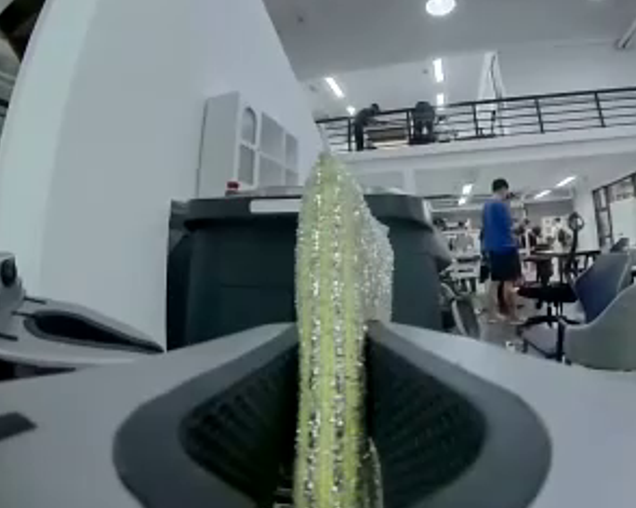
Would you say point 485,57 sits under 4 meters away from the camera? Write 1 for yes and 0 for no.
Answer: 0
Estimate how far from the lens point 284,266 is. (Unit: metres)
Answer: 0.61 meters
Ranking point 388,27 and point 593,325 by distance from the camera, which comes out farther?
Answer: point 388,27
